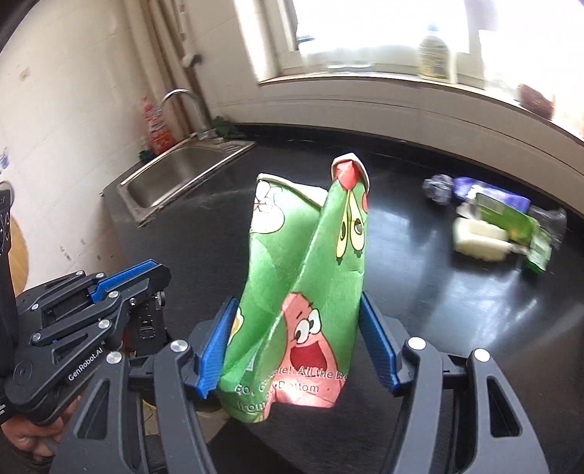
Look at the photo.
Depth of point (191, 107) minus depth of point (124, 235) in centimetres? around 38.8cm
Depth of point (391, 228) minus depth of point (377, 421) in centimetres? around 15.9cm
Depth of point (107, 141) minus depth of point (290, 373) in centimetres? around 69.2cm
is the camera less than 30cm away from point (339, 115)
True or false? false
Can you estimate how far point (107, 141) is from point (377, 421) in centimetres? around 128.0cm
Report the point-to-point distance between point (391, 228) and point (290, 373). Answer in centimetres. around 27.1cm
